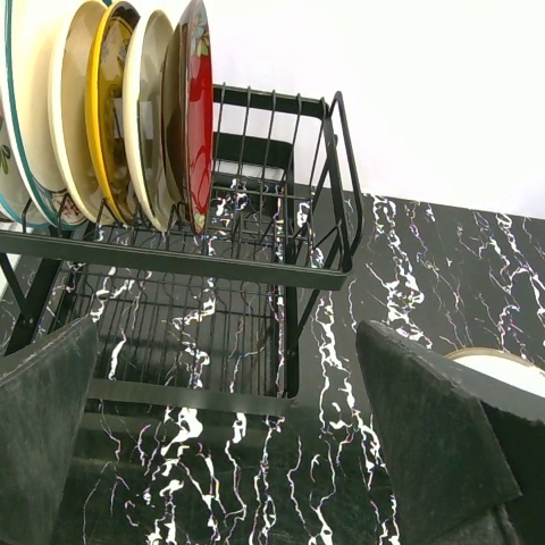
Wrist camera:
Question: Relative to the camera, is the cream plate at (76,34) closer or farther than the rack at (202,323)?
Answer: closer

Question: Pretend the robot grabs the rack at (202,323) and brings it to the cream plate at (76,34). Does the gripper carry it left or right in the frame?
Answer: left

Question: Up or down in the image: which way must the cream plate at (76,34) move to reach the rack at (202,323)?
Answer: down

